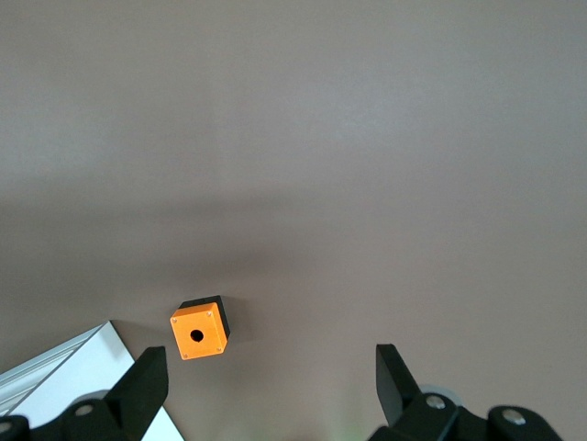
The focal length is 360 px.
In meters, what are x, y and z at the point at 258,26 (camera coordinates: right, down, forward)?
(-0.057, -0.296, 0.534)

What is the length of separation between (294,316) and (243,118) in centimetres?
34.7

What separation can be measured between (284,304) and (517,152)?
45.7 cm

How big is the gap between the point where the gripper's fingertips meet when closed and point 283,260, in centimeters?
44.3

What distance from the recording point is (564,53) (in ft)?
1.740

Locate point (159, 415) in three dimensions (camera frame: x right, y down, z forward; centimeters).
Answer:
(-25.2, 35.7, 64.8)

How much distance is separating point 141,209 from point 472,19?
1.960 feet

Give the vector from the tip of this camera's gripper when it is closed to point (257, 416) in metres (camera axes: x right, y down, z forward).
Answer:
(-0.062, 0.309, 0.506)

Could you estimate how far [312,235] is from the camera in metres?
0.597

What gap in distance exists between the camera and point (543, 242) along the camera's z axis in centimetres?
58.9

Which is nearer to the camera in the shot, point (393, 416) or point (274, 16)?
point (393, 416)

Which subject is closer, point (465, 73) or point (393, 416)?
point (393, 416)

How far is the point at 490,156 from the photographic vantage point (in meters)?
0.564

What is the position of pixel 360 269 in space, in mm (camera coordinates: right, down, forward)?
(111, 81, 607)

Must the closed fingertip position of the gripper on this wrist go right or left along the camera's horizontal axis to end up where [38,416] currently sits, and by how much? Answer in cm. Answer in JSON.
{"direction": "left", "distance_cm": 31.2}

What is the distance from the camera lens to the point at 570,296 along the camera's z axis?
0.606m

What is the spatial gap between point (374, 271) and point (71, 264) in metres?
0.528

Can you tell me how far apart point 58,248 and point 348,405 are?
1.950 ft

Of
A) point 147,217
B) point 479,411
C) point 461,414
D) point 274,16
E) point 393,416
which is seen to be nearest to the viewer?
point 461,414

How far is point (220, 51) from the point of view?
0.543 m

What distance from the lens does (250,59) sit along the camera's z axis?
544 mm

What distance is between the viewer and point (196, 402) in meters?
0.666

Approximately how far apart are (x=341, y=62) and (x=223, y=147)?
0.227 meters

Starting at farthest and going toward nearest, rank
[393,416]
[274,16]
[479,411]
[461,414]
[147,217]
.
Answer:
1. [479,411]
2. [147,217]
3. [274,16]
4. [393,416]
5. [461,414]

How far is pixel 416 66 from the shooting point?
1.772ft

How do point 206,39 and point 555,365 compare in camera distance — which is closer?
point 206,39

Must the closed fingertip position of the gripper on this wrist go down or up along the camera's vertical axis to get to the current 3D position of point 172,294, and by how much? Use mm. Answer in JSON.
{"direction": "down", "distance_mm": 68}
